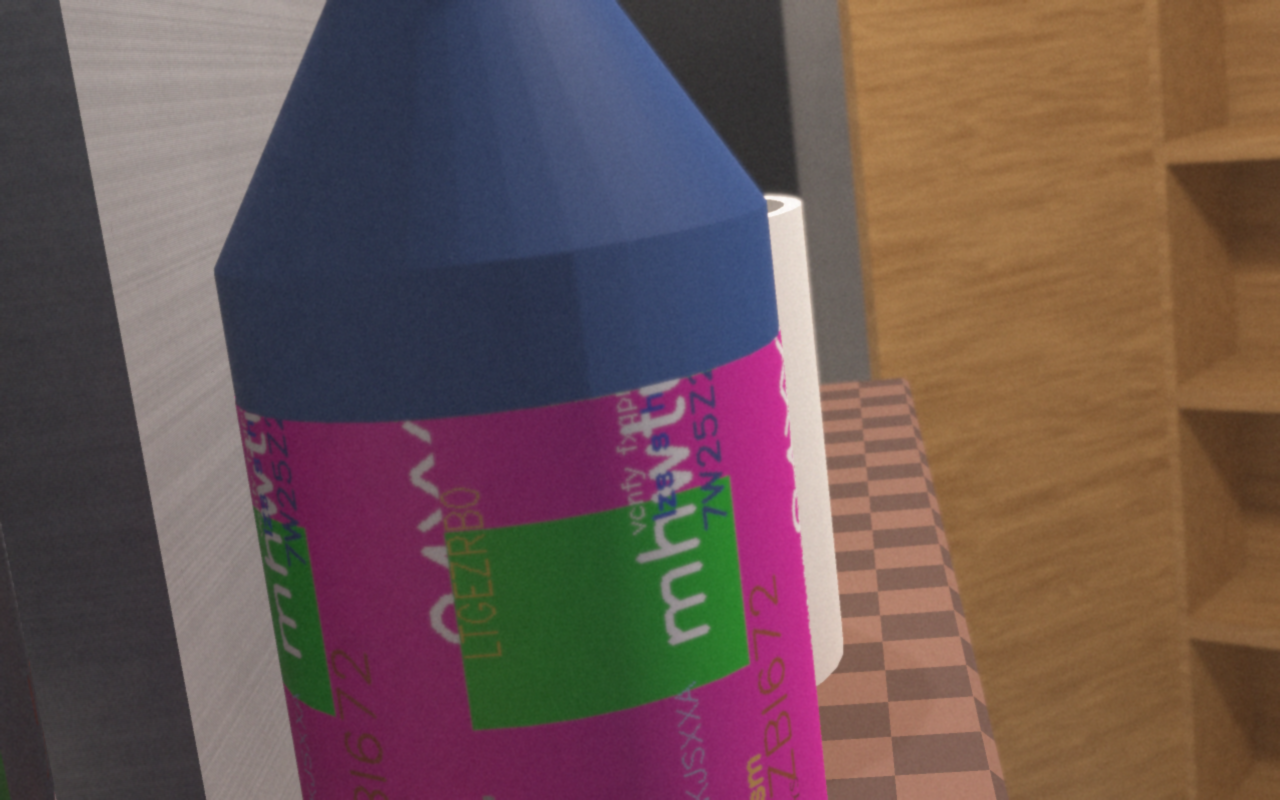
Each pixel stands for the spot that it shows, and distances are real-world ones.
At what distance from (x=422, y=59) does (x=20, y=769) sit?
87mm

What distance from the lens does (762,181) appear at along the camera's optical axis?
285.3 cm

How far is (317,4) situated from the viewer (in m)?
0.365

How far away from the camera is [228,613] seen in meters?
0.242

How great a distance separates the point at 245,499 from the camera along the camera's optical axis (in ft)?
0.848

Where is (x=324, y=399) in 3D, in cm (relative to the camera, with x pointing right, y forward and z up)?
(-3.0, 15.5, 0.0)

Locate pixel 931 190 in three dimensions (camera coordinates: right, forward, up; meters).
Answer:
(0.228, 1.267, 0.164)

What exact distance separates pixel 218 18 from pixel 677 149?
0.143m

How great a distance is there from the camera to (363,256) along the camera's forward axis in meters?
0.151

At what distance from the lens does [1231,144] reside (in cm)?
133.4

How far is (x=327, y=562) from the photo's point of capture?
0.160m

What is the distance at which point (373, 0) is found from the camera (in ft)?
0.526

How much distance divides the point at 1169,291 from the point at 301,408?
133.4 centimetres

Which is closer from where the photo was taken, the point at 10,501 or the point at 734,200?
the point at 734,200

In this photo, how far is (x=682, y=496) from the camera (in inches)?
6.24

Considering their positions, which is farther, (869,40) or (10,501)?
(869,40)

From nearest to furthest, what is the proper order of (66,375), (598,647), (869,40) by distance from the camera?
1. (598,647)
2. (66,375)
3. (869,40)

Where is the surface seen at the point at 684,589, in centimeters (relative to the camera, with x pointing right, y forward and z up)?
(0.4, 16.0, -1.9)

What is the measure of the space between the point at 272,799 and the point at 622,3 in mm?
2668

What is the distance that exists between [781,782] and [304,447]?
0.061 metres

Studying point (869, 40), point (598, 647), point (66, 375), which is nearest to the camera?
point (598, 647)

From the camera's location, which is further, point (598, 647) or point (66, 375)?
point (66, 375)

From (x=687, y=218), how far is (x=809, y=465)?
14.2 centimetres
